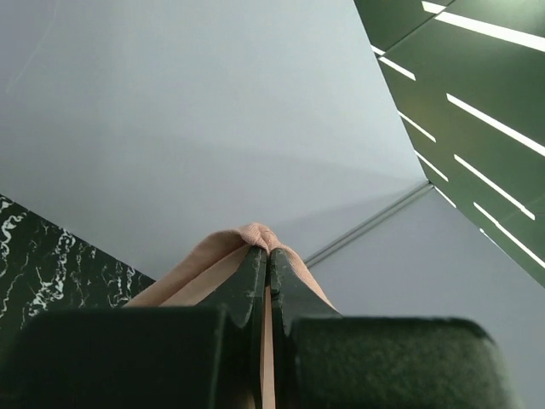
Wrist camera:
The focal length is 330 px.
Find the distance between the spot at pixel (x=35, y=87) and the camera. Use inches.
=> 26.3 in.
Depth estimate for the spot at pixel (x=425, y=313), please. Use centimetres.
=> Its depth is about 102.0 cm.
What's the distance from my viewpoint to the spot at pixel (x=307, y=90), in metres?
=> I'd say 0.819 m.
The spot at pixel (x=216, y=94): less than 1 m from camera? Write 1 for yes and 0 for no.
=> 1
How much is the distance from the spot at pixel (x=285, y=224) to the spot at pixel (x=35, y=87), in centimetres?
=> roughly 74.2 cm
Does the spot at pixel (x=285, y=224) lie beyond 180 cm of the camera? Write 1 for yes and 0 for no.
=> 0
